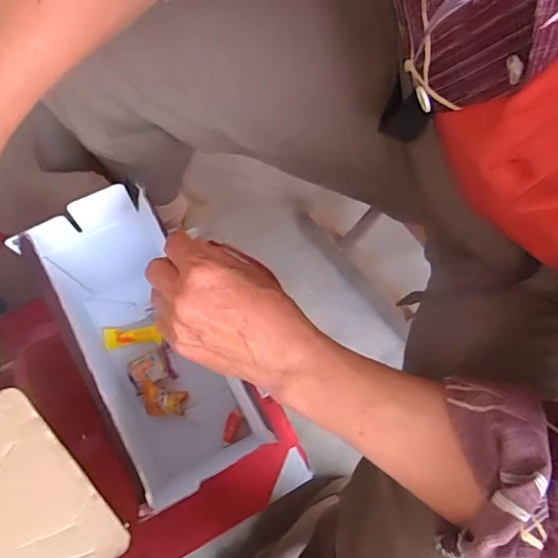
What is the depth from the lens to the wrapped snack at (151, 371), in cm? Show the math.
Edges: (128, 376), (171, 363)
Real size across the view ≈ 5.7 cm
Size in pixels = √((171 - 128)² + (376 - 363)²) = 45 px
Focal length ≈ 510 px
Distance from the camera = focal length × real size / size in pixels = 510 × 5.7 / 45 = 64.6 cm
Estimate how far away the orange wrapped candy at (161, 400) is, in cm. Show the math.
Edges: (140, 395), (188, 395)
Real size across the view ≈ 6.1 cm
Size in pixels = 188 - 140 = 48 px
Distance from the camera = focal length × real size / size in pixels = 510 × 6.1 / 48 = 64.8 cm
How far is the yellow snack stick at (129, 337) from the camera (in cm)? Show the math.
Edges: (103, 339), (159, 332)
Real size across the view ≈ 7.2 cm
Size in pixels = √((159 - 103)² + (339 - 332)²) = 56 px
Distance from the camera = focal length × real size / size in pixels = 510 × 7.2 / 56 = 65.6 cm
